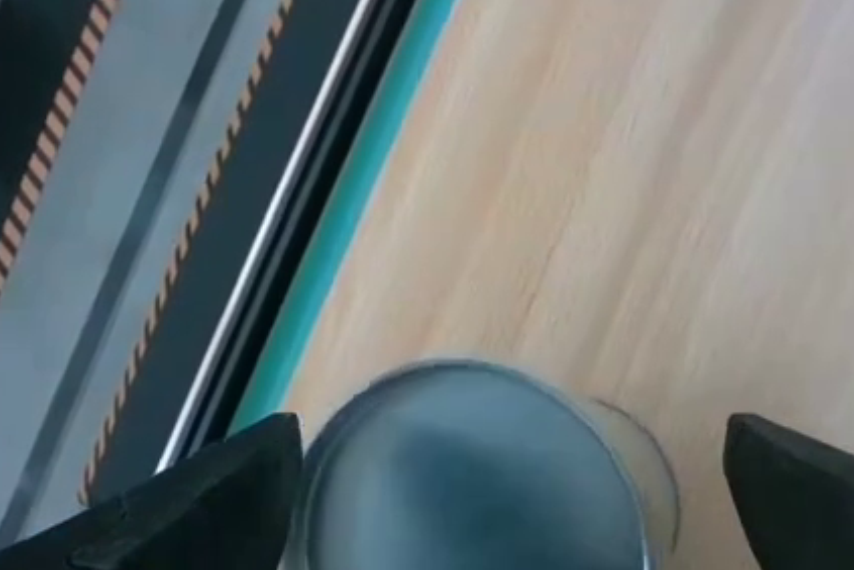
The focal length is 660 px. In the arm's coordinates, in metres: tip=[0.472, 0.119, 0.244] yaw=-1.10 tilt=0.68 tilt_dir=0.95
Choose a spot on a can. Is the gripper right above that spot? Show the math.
Can: at (475, 522)
Where the gripper would land: (523, 443)
Error right in the image ≈ -0.010 m
Error up in the image ≈ -0.013 m
Image right, in the arm's axes = (cos(yaw), sin(yaw)) = (cos(-1.10), sin(-1.10)) = (0.454, -0.891)
Image up, in the arm's axes = (-sin(yaw), cos(yaw)) = (0.891, 0.454)
Move = error right × image right + error up × image up = -0.010 × (0.454, -0.891) + (-0.013) × (0.891, 0.454) = (-0.016, 0.003) m
Target = tip + move = (0.472, 0.119) + (-0.016, 0.003) = (0.456, 0.122) m
Distance to move = √((-0.016)² + 0.003²) = 0.016 m
Lined up (within 0.02 m)? 0.016 < 0.02, so yes
